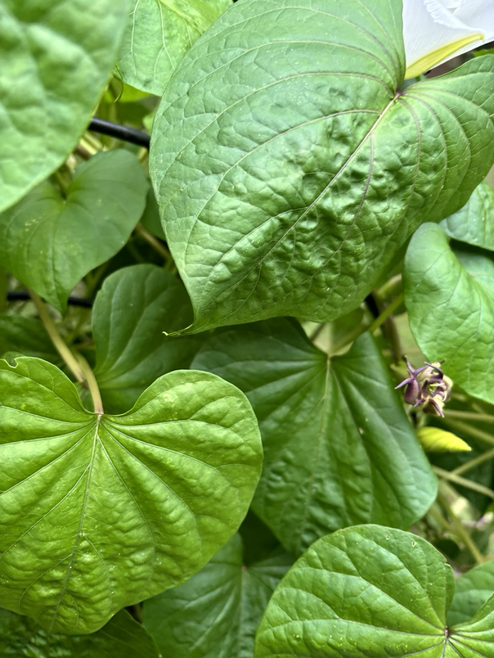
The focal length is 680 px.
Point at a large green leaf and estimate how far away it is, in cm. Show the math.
Pixel: (323, 432)
Endpoints: (244, 328), (404, 527)
Span in the image = √((404 - 244)² + (527 - 328)²) = 255 px
Physical span ≈ 12.6 cm
Depth = focal length × physical span / span in the image = 680 × 12.6 / 255 = 33.6 cm
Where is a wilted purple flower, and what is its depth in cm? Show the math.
Pixel: (427, 387)
Endpoints: (407, 358), (443, 416)
Span in the image = √((443 - 407)² + (416 - 358)²) = 68 px
Physical span ≈ 3.1 cm
Depth = focal length × physical span / span in the image = 680 × 3.1 / 68 = 31.0 cm
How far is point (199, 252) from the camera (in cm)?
24.6
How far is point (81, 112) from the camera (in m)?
0.196
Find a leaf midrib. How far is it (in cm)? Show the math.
Pixel: (82, 522)
Endpoints: (48, 633), (100, 414)
Span in the image = √((100 - 48)² + (633 - 414)²) = 225 px
Physical span ≈ 9.1 cm
Depth = focal length × physical span / span in the image = 680 × 9.1 / 225 = 27.5 cm
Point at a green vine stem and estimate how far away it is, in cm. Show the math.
Pixel: (67, 353)
Endpoints: (29, 292), (101, 412)
Span in the image = √((101 - 29)² + (412 - 292)²) = 140 px
Physical span ≈ 6.9 cm
Depth = focal length × physical span / span in the image = 680 × 6.9 / 140 = 33.5 cm
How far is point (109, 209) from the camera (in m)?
0.335
